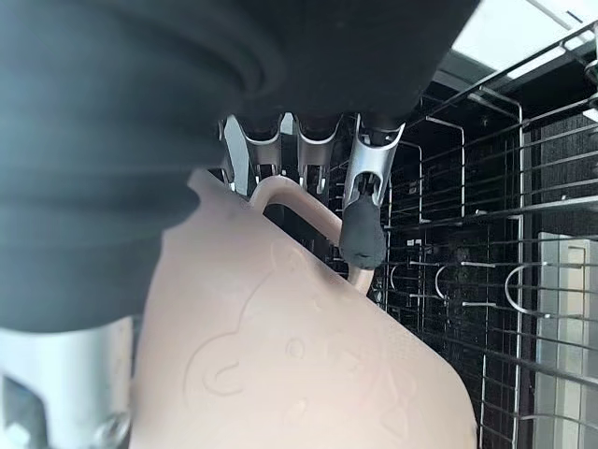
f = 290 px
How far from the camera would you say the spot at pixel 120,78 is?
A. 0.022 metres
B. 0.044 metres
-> B
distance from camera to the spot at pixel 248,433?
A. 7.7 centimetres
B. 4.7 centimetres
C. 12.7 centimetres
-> A
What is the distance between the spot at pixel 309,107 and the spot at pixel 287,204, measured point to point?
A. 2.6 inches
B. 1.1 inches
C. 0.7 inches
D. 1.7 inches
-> A
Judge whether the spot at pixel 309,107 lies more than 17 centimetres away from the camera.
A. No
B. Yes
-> A
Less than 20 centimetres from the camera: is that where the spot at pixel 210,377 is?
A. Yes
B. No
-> A
